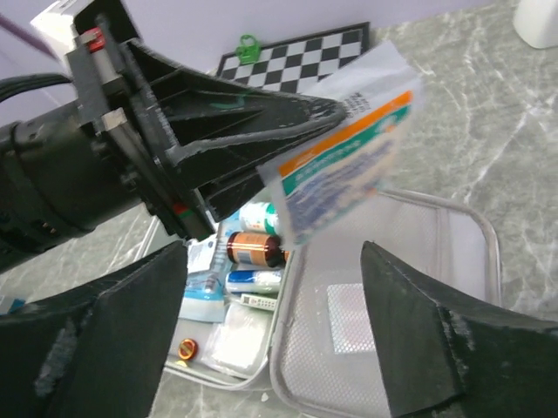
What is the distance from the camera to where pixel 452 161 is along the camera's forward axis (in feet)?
1.521

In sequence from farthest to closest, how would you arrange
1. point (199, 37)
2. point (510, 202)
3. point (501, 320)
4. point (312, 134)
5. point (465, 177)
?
point (199, 37) → point (465, 177) → point (510, 202) → point (312, 134) → point (501, 320)

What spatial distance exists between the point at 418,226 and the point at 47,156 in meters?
0.398

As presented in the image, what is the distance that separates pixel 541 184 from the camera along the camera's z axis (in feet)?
1.346

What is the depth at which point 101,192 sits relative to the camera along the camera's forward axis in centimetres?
14.9

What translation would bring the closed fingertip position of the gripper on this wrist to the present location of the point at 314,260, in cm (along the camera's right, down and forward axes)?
(3.7, 4.1, 23.0)

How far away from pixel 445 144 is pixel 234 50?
48.6cm

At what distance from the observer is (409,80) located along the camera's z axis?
165 mm

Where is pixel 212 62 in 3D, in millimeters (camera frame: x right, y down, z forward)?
(-163, -324, 759)

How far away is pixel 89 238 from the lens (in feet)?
2.114

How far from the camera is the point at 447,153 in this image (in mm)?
472

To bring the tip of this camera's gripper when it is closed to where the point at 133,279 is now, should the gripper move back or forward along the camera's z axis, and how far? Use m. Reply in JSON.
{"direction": "back", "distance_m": 0.050}

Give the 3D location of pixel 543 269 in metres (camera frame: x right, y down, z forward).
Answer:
(0.281, 0.068, 0.368)

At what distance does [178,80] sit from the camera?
17.0cm

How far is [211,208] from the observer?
0.160 metres

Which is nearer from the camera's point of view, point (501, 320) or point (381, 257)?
point (501, 320)

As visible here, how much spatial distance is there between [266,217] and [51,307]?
1.274ft

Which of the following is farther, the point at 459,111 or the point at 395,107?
the point at 459,111

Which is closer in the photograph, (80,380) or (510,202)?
(80,380)

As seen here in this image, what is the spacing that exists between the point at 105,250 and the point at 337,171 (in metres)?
0.571

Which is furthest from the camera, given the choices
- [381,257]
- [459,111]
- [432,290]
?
[459,111]

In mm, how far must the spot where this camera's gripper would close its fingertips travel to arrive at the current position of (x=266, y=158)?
40

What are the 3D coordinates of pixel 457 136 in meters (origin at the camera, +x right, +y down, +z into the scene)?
(0.242, -0.100, 0.480)

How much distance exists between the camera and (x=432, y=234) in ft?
1.395

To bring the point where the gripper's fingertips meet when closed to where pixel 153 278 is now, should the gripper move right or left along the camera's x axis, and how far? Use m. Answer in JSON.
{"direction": "left", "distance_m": 0.038}

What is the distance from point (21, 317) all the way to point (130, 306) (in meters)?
0.031

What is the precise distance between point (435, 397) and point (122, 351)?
0.079 meters
